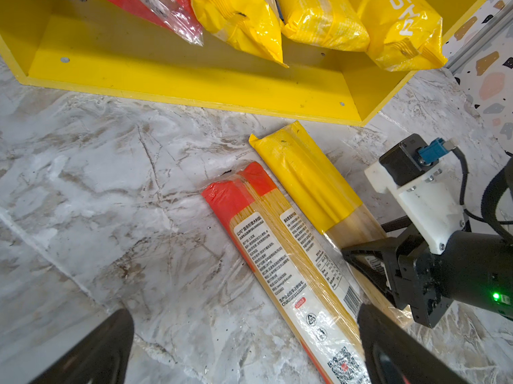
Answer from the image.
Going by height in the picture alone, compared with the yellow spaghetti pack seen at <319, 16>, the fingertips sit lower.
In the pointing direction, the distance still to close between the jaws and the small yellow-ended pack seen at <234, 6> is 0.13 m.
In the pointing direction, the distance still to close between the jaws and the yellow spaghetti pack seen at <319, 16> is 0.17 m.
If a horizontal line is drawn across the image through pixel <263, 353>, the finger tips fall above it.
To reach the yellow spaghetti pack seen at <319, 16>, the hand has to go right.
